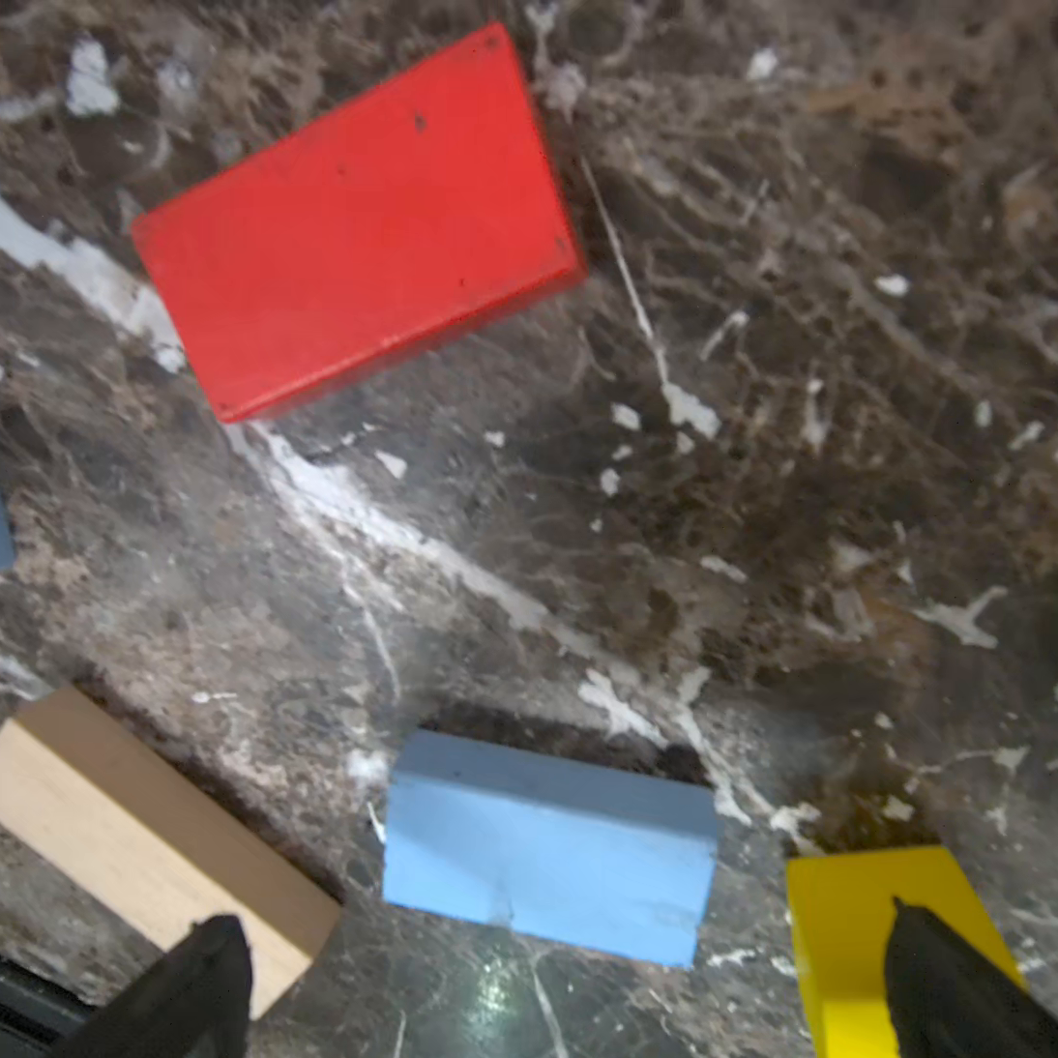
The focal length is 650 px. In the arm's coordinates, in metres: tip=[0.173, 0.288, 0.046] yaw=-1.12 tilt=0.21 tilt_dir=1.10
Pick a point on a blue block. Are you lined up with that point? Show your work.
Blue block: at (553, 848)
Spot straight below the gripper: (585, 840)
Gap right in the image ≈ -0.006 m
Gap up in the image ≈ -0.003 m
Image right, in the arm's axes = (cos(yaw), sin(yaw)) = (cos(-1.12), sin(-1.12)) = (0.436, -0.900)
Image up, in the arm's axes = (-sin(yaw), cos(yaw)) = (0.900, 0.436)
Move = gap right * image right + gap up * image up = -0.006 * (0.436, -0.900) + (-0.003) * (0.900, 0.436) = (-0.005, 0.004) m
New position = tip + move = (0.173, 0.288) + (-0.005, 0.004) = (0.168, 0.292) m
Distance to move = sqrt((-0.005)^2 + 0.004^2) = 0.006 m
Lined up (within 0.02 m)? 0.006 < 0.02, so yes
